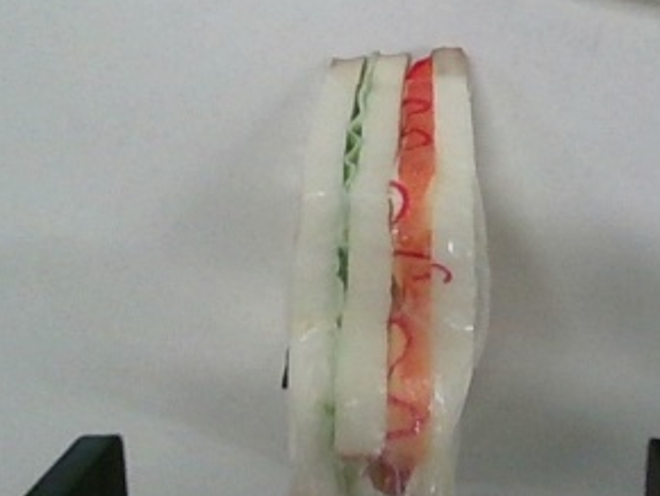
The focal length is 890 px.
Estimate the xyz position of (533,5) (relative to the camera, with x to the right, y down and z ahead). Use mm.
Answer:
(68, -81, 284)

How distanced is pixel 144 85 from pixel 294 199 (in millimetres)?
64

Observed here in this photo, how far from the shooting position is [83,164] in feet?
1.042

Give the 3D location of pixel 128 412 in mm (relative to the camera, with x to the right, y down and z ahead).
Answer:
(-71, 58, 336)

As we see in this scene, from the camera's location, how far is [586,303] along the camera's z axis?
0.304 metres

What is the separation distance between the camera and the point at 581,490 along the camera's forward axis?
320 mm

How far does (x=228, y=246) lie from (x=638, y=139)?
147 mm

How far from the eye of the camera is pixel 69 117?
0.314 meters

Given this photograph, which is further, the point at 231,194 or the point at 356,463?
the point at 231,194

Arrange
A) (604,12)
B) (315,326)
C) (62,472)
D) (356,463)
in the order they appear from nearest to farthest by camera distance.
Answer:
(62,472) < (356,463) < (315,326) < (604,12)

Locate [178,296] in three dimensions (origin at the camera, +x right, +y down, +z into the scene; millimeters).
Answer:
(-52, 16, 324)

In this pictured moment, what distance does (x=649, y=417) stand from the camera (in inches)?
12.19

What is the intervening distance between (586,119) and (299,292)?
0.118m

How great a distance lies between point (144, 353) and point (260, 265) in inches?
2.10

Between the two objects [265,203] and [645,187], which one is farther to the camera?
[265,203]

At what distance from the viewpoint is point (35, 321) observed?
0.333 m

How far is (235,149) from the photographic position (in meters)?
0.309

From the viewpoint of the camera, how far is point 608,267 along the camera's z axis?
300 millimetres

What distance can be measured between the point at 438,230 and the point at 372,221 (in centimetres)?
1.9

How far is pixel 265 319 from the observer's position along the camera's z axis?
32.2 cm

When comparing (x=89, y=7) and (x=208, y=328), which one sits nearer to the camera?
(x=89, y=7)

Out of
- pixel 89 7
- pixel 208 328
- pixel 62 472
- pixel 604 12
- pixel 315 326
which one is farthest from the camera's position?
pixel 208 328

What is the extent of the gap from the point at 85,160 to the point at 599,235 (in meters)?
0.179
